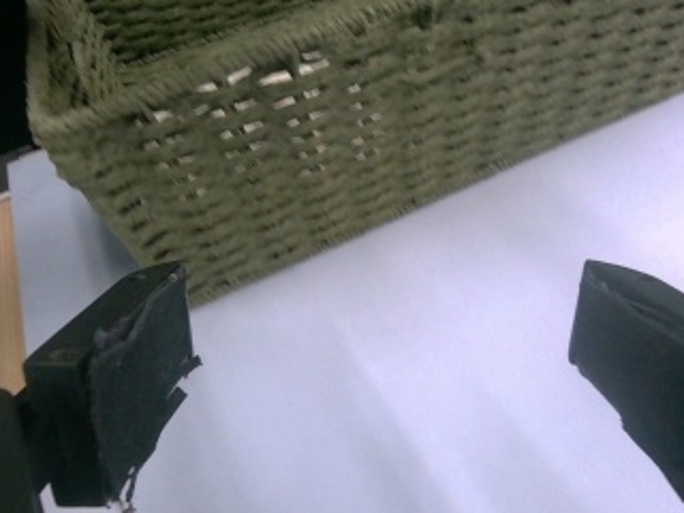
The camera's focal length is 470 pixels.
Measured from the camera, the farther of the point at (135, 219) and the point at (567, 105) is the point at (567, 105).
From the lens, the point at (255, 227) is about 21.5 centimetres away.
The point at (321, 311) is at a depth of 23.1 centimetres.
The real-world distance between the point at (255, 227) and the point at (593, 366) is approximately 15.8 centimetres.
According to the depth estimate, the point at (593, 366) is 8.8 centimetres from the camera.
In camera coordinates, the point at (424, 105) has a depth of 20.7 centimetres.
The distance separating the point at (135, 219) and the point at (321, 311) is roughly 9.6 centimetres.
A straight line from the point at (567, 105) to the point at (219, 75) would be 19.3 centimetres long.
